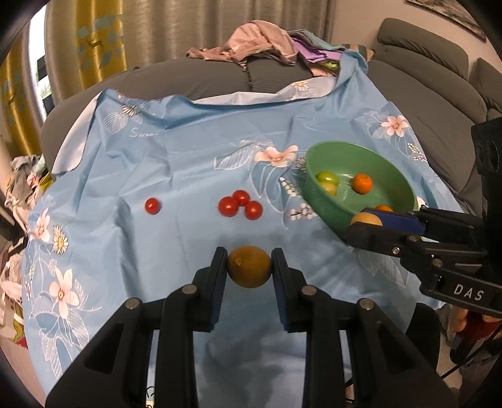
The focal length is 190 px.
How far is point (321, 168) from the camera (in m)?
0.35
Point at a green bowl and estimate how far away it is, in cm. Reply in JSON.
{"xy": [344, 159], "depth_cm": 35.2}
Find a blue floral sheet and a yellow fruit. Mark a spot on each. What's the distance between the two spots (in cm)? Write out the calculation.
Blue floral sheet: pixel (96, 251), depth ≈ 23.2 cm
Yellow fruit: pixel (250, 265), depth ≈ 10.5 cm
Offset across the image ≈ 25.6 cm
Depth offset = 23.2 − 10.5 = 12.7 cm
Straight-line distance = √(offset across the image² + depth offset²) = √(25.6² + 12.7²) = 28.6 cm
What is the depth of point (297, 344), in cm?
17.1
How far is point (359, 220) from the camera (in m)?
0.12
